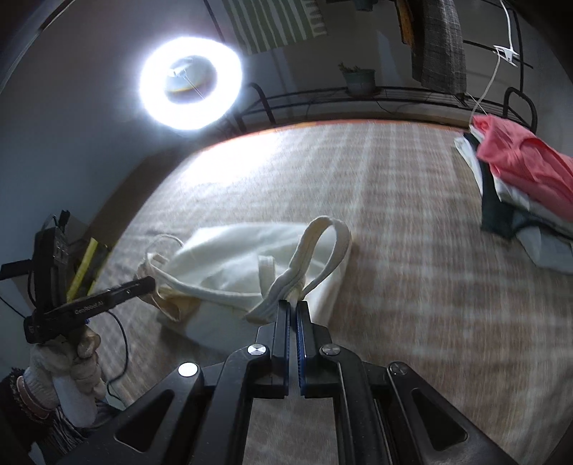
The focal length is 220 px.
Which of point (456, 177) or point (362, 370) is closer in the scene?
point (362, 370)

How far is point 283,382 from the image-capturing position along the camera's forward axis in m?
0.066

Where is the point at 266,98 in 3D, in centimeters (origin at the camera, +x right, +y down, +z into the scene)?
(-13.1, -90.0, 109.9)

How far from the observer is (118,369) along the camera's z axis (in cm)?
21.1

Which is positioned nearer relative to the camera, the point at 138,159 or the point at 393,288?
the point at 393,288

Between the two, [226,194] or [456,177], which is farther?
[226,194]

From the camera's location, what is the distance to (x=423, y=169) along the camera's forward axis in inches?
10.25

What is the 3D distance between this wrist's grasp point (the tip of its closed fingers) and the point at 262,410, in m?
0.103

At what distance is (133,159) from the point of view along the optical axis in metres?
2.062

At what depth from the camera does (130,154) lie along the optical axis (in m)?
2.007

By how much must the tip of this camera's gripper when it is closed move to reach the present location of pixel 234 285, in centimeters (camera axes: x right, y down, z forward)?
(-5.5, 0.1, 8.6)

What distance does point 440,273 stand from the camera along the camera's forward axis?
0.173 meters

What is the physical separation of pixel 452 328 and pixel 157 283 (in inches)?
12.21

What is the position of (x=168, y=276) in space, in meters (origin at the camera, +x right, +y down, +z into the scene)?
(-0.138, 0.032, 0.227)

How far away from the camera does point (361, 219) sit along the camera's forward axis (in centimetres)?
24.1

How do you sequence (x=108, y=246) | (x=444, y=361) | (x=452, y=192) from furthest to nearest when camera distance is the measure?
(x=108, y=246), (x=452, y=192), (x=444, y=361)

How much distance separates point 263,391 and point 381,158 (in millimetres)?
338

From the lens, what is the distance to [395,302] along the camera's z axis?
0.572 feet

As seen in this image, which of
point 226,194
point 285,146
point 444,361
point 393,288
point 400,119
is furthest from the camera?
point 400,119

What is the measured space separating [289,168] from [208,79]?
38.0 cm

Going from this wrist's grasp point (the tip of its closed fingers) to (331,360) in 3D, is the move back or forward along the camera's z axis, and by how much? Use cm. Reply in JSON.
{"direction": "back", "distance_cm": 5.9}

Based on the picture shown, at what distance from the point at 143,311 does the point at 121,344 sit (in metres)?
0.069

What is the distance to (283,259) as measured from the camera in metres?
0.223

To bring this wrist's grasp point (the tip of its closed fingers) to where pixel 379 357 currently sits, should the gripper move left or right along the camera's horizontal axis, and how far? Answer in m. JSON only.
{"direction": "right", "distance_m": 0.072}

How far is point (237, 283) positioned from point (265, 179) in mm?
203

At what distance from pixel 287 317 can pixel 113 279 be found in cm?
44.5

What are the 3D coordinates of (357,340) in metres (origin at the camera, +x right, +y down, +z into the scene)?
(0.057, 0.076, 0.167)
